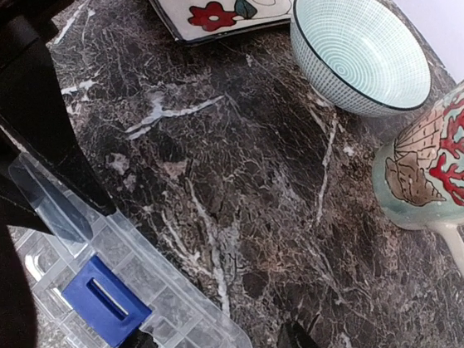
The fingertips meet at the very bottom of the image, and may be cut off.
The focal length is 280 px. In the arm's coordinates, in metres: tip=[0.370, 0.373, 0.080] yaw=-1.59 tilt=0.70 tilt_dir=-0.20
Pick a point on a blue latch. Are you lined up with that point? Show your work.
Blue latch: pixel (96, 293)
Spot straight below the gripper: (201, 306)
Gap right in the image ≈ -0.039 m
Gap up in the image ≈ 0.015 m
Image right, in the arm's axes = (cos(yaw), sin(yaw)) = (cos(-1.59), sin(-1.59)) = (-0.019, -1.000)
Image up, in the arm's axes = (-sin(yaw), cos(yaw)) = (1.000, -0.019)
Move = gap right · image right + gap up · image up = -0.039 · (-0.019, -1.000) + 0.015 · (1.000, -0.019) = (0.016, 0.039) m
Goal = tip + move = (0.370, 0.373) + (0.016, 0.039) = (0.386, 0.412) m
Length of the move = √(0.016² + 0.039²) = 0.042 m
Lined up (within 0.02 m)? 0.042 ≥ 0.02, so no
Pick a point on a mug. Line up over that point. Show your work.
Mug: pixel (432, 173)
Spot straight below the gripper: (201, 306)
Gap right in the image ≈ 0.121 m
Gap up in the image ≈ 0.066 m
Image right, in the arm's axes = (cos(yaw), sin(yaw)) = (cos(-1.59), sin(-1.59)) = (-0.019, -1.000)
Image up, in the arm's axes = (-sin(yaw), cos(yaw)) = (1.000, -0.019)
Move = gap right · image right + gap up · image up = 0.121 · (-0.019, -1.000) + 0.066 · (1.000, -0.019) = (0.064, -0.122) m
Goal = tip + move = (0.370, 0.373) + (0.064, -0.122) = (0.434, 0.251) m
Length of the move = √(0.064² + (-0.122)²) = 0.138 m
Lined up to begin with (within 0.02 m)? 0.138 ≥ 0.02, so no
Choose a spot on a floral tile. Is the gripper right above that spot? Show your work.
Floral tile: pixel (196, 15)
Spot straight below the gripper: (201, 306)
Gap right in the image ≈ -0.008 m
Gap up in the image ≈ 0.204 m
Image right, in the arm's axes = (cos(yaw), sin(yaw)) = (cos(-1.59), sin(-1.59)) = (-0.019, -1.000)
Image up, in the arm's axes = (-sin(yaw), cos(yaw)) = (1.000, -0.019)
Move = gap right · image right + gap up · image up = -0.008 · (-0.019, -1.000) + 0.204 · (1.000, -0.019) = (0.204, 0.004) m
Goal = tip + move = (0.370, 0.373) + (0.204, 0.004) = (0.574, 0.377) m
Length of the move = √(0.204² + 0.004²) = 0.204 m
Lined up (within 0.02 m)? 0.204 ≥ 0.02, so no
